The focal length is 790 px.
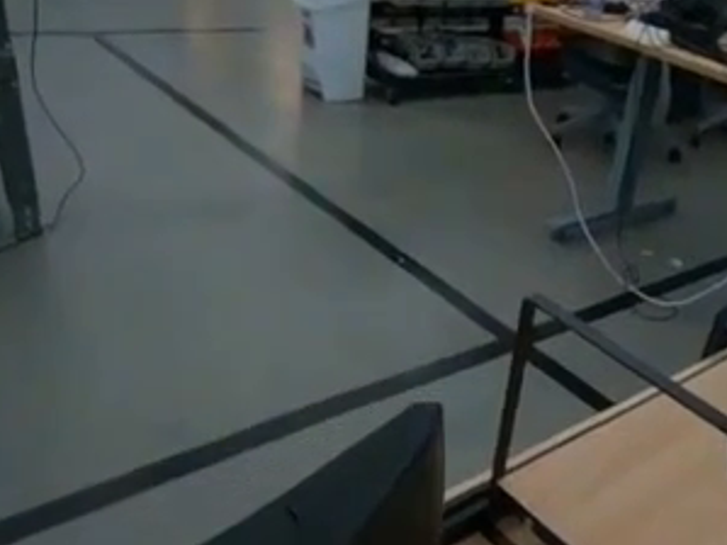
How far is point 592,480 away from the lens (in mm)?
482

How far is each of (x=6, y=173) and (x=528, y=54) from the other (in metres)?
2.920

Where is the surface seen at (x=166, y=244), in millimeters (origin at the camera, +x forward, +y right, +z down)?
(2910, -655, -92)

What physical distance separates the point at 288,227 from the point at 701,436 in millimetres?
2629

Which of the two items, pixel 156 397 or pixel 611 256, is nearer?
pixel 156 397

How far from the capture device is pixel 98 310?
2.512 meters

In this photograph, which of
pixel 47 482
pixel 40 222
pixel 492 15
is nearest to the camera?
pixel 47 482

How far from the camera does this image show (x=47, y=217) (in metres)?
3.023

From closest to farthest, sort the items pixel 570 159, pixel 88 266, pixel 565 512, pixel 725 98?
pixel 565 512, pixel 88 266, pixel 570 159, pixel 725 98

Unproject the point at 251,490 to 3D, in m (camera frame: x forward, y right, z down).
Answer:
(1.870, -0.247, 0.500)

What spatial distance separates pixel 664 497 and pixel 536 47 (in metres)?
4.865

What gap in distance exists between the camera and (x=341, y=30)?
4359 mm

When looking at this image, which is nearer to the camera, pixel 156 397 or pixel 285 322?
pixel 156 397

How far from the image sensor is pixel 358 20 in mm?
4356

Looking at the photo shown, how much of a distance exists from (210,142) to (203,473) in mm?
2174

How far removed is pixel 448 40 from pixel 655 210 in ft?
6.474

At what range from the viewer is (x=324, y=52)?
4408mm

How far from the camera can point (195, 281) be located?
2.700 meters

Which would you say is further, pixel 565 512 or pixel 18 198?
pixel 18 198

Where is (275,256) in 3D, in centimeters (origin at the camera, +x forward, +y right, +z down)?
(286.4, -28.7, -5.2)

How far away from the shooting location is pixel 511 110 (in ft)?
15.219

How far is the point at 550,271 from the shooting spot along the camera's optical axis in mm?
2873

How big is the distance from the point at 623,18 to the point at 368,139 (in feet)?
4.731
